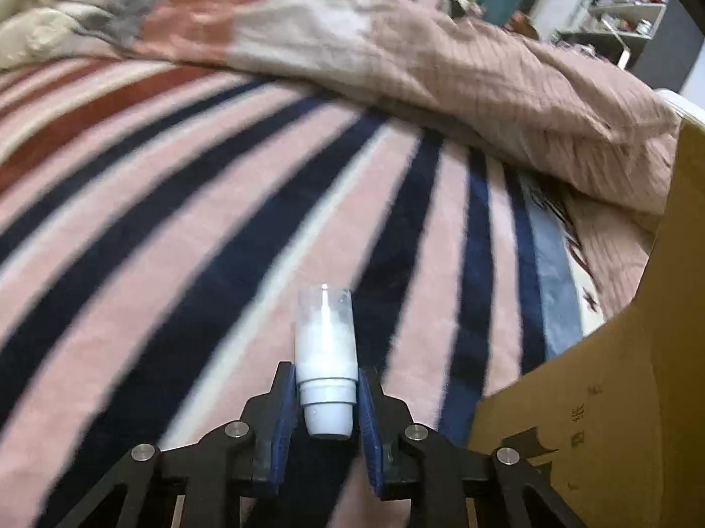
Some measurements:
Query: how wide the small white bottle seen at [326, 360] is? Roughly is fine.
Result: around 0.02 m
Query: In terms of depth, which comes first from the camera: the small white bottle seen at [326, 360] or the striped blanket seen at [125, 227]?
Result: the small white bottle
